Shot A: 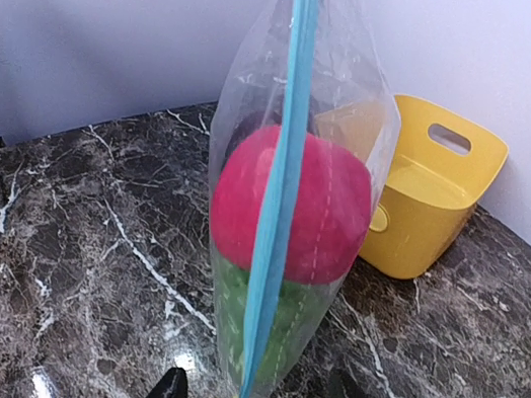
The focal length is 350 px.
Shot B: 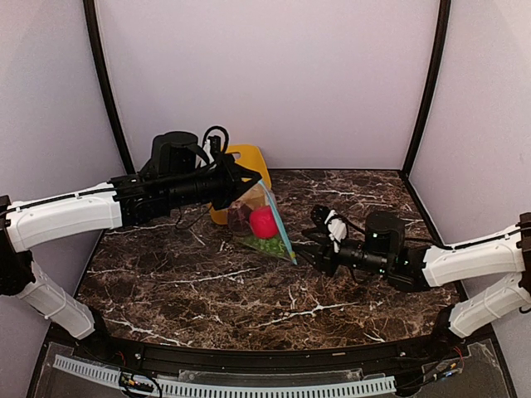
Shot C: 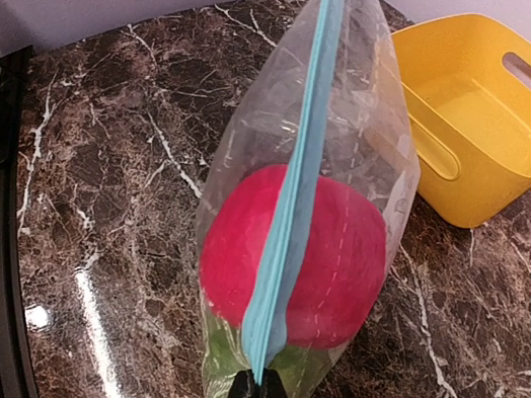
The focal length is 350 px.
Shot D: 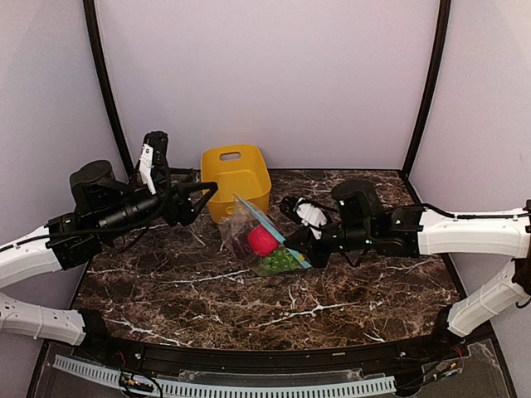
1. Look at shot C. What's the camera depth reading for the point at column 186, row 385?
It's about 24.2 centimeters away.
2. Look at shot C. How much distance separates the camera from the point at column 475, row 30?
I'd estimate 40.6 centimeters.
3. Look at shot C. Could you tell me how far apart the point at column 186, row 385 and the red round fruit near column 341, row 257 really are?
Roughly 20.6 centimeters.
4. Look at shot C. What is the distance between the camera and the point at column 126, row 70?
Estimated at 45.2 centimeters.
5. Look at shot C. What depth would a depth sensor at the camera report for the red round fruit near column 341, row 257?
The red round fruit near column 341, row 257 sits about 10.5 centimeters away.
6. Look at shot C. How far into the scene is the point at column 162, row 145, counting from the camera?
The camera is 37.4 centimeters from the point at column 162, row 145.
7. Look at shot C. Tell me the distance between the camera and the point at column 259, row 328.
That's 8.3 centimeters.
